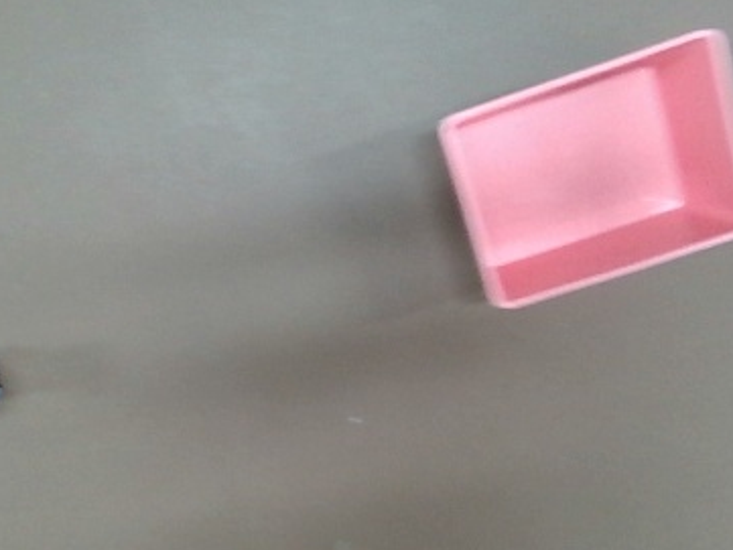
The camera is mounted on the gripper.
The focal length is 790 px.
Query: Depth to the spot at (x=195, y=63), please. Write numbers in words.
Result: nineteen inches
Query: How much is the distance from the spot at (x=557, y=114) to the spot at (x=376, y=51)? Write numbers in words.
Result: four inches
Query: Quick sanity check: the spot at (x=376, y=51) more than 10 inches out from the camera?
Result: yes
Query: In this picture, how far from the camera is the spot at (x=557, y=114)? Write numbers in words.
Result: nineteen inches
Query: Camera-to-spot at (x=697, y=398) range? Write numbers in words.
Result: twenty-one inches
